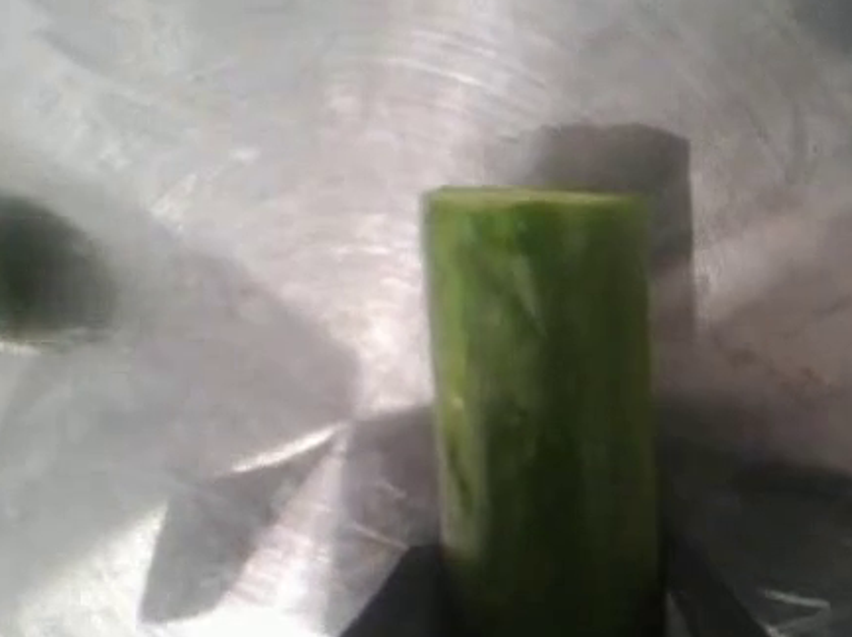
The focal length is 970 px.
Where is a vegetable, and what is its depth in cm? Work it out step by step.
Position in the image: (534, 272)
Opposite edges: (443, 536), (655, 528)
Span in the image = √((655 − 443)² + (536 − 528)²) = 212 px
Real span ≈ 2.2 cm
Distance = focal length × real span ÷ span in the image = 970 × 2.2 ÷ 212 = 10.1 cm
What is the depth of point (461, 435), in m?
0.097
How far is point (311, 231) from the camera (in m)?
0.118
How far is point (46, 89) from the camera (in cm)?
11.9
